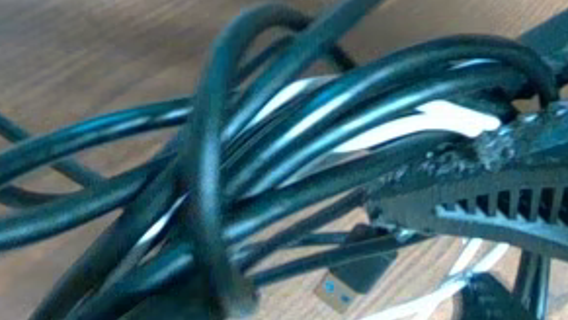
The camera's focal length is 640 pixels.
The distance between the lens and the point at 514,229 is 14.8 cm.
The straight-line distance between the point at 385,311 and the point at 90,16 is 24.9 cm.
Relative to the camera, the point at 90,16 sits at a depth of 39.4 cm.
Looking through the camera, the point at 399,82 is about 11.8 cm away.
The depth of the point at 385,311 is 36.8 cm.
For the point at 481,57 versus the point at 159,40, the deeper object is the point at 159,40.
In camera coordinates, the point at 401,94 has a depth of 11.7 cm.
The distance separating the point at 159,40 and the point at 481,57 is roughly 30.5 cm.
